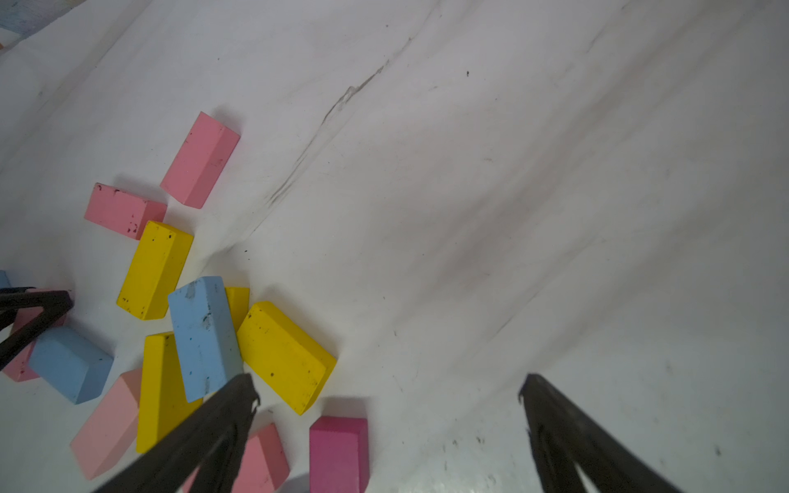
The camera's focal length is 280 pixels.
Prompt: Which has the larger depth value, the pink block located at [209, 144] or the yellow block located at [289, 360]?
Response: the pink block

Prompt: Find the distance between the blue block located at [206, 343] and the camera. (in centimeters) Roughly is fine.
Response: about 16 centimeters

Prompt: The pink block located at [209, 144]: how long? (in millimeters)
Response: about 60 millimeters

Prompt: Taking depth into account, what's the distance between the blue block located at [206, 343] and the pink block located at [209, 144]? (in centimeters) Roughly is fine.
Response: about 13 centimeters

